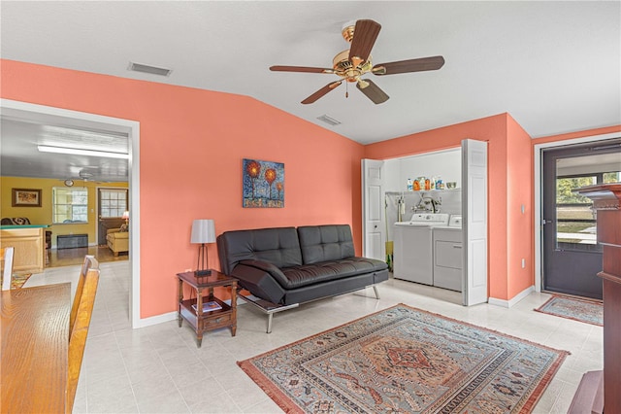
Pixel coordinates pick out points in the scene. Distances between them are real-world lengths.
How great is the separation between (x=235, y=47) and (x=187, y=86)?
108 cm

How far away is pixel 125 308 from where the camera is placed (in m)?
3.64

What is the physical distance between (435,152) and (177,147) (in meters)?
3.62

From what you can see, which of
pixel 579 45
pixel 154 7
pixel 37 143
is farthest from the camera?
pixel 37 143

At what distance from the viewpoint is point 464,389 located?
204 centimetres

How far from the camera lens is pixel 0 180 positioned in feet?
28.1

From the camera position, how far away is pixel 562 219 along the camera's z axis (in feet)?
14.4

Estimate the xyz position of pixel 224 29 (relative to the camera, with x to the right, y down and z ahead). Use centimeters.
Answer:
(-67, -139, 233)

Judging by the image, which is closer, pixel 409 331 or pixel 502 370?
pixel 502 370

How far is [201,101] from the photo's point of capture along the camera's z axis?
3529 mm

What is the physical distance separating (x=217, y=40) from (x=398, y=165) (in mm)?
4537

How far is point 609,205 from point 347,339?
232 cm

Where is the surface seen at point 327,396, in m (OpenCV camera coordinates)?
(0.11, 1.26, 1.97)

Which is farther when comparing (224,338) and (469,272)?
(469,272)

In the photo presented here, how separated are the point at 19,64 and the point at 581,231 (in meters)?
6.74

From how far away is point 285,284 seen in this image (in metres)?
3.00

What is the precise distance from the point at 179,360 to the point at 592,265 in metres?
5.26

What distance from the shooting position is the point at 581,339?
2.80m

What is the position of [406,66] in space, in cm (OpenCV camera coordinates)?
(67, -99, 209)

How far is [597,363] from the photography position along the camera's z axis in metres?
2.35

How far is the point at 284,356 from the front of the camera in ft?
8.16

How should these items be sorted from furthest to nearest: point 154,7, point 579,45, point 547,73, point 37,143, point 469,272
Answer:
point 37,143
point 469,272
point 547,73
point 579,45
point 154,7

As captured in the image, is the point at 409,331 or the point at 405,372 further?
the point at 409,331
